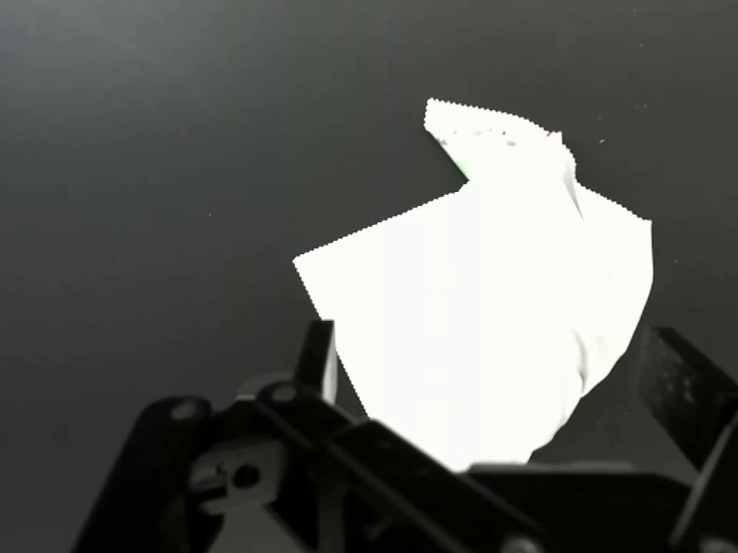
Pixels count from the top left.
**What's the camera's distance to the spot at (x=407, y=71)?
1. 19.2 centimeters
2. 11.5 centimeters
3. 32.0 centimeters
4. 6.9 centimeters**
3

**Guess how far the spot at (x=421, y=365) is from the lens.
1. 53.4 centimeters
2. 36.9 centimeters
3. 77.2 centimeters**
2

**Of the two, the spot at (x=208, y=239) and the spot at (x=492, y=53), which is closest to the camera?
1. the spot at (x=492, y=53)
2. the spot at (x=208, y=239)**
1

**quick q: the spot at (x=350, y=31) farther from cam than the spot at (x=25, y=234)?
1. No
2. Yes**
1

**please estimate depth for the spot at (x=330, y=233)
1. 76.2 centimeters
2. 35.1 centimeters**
2

